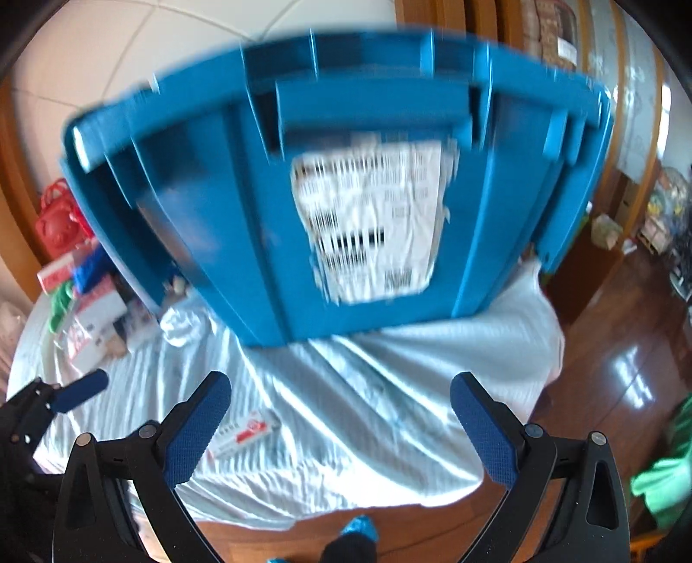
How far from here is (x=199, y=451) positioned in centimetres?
7.1

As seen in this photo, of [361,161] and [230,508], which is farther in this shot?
[230,508]

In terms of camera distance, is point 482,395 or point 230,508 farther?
point 230,508

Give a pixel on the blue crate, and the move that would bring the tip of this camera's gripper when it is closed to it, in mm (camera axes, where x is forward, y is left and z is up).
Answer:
(216,195), offset (3, 71, 93)

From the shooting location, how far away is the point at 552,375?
234 millimetres

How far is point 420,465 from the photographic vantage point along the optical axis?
7.80 inches

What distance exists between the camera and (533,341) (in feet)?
0.84

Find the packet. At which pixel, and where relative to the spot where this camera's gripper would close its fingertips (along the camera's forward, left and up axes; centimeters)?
[245,435], offset (10.0, 9.7, -10.3)

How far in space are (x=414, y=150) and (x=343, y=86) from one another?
2.07 inches

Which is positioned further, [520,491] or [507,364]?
[507,364]

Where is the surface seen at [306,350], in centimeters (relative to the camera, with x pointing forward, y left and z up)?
(28.9, 3.8, -6.0)

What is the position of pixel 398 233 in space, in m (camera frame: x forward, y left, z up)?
(0.173, -0.039, 0.042)

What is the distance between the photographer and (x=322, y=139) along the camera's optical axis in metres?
0.12

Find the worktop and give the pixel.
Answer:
(389, 390)

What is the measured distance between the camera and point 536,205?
0.15m

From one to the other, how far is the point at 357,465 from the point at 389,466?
2.9cm

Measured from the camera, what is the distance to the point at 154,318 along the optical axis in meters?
0.34

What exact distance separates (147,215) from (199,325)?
0.20m

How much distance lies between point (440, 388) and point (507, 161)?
21.0 cm

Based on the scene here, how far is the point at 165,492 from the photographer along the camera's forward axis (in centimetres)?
3.9
